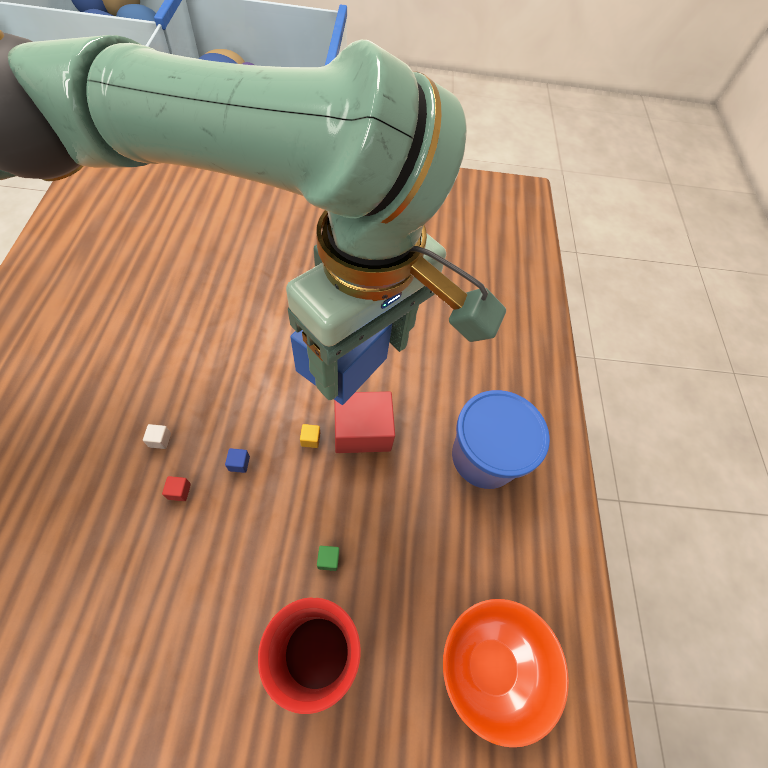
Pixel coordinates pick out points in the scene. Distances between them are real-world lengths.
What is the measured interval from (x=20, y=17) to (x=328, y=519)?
7.076 feet

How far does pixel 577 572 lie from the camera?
1.800ft

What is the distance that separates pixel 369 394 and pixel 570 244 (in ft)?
5.42

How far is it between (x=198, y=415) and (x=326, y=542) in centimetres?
22.7

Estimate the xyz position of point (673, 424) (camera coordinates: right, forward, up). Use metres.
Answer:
(0.941, 1.562, -0.132)

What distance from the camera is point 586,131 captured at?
232.0 cm

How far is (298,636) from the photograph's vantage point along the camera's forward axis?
0.49 metres

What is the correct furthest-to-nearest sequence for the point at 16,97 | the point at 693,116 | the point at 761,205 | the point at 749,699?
1. the point at 693,116
2. the point at 761,205
3. the point at 749,699
4. the point at 16,97

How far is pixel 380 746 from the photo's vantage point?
455mm

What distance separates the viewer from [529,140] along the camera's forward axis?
224.7 cm

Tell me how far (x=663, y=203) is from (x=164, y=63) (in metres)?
2.35

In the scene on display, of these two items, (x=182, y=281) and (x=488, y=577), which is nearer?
(x=488, y=577)

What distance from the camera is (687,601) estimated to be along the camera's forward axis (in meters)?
1.30

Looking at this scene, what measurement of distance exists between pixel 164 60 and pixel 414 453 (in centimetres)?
45.5

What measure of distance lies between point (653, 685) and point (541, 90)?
259.0 cm

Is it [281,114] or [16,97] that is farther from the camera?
[16,97]

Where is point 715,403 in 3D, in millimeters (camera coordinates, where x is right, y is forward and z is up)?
(1114, 1615, -66)

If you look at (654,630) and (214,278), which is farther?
(654,630)

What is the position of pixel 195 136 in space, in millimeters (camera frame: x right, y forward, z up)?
(-108, 275, 141)

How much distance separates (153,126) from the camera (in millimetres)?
287

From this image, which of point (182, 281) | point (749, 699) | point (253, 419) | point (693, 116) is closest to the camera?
point (253, 419)

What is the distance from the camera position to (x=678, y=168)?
7.342 ft

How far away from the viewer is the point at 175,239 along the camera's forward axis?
0.74m
